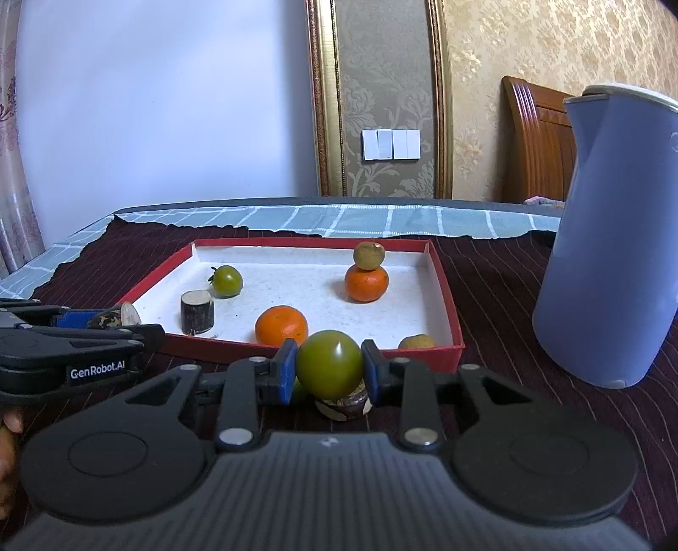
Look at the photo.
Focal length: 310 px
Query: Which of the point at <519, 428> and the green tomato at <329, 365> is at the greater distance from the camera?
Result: The farther one is the green tomato at <329, 365>.
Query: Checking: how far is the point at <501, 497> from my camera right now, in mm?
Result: 36 millimeters, roughly.
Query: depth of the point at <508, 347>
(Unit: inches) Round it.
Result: Depth: 9 inches.
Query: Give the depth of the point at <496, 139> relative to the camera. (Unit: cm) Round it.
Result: Roughly 91 centimeters.
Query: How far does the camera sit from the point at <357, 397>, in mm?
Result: Approximately 189 millimeters.
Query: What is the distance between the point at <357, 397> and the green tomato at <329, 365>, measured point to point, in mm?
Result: It comes to 82 millimeters.
